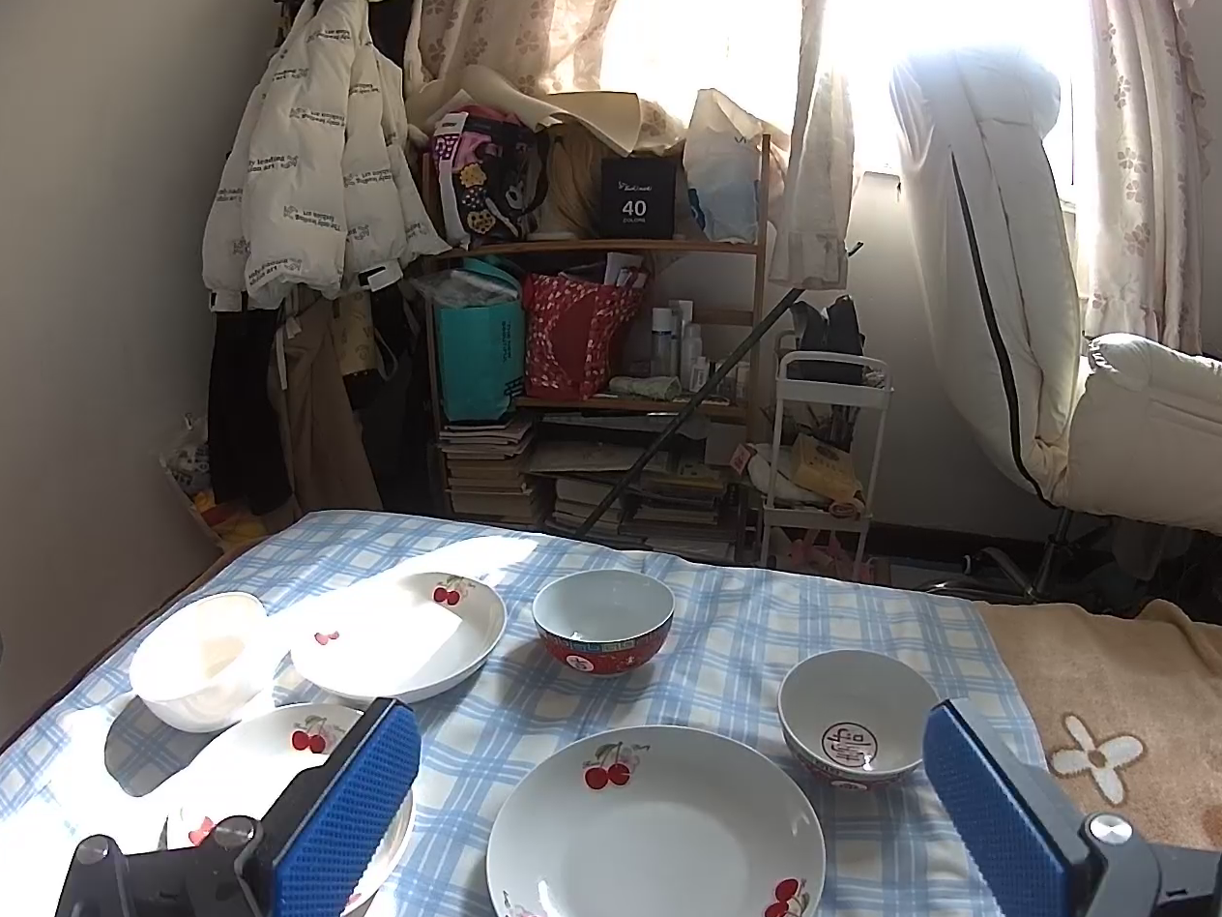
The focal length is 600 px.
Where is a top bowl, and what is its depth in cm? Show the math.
Pixel: (596, 620)
Opposite edges: (535, 621), (672, 621)
Apparent size = 672 - 535 = 137 px
True size ≈ 11.1 cm
Distance from the camera = focal length · true size / apparent size = 600 · 11.1 / 137 = 48.6 cm
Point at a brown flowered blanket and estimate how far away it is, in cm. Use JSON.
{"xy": [1145, 746], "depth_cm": 35.2}
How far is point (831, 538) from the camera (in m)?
1.386
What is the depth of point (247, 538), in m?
1.095
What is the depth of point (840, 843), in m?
0.321
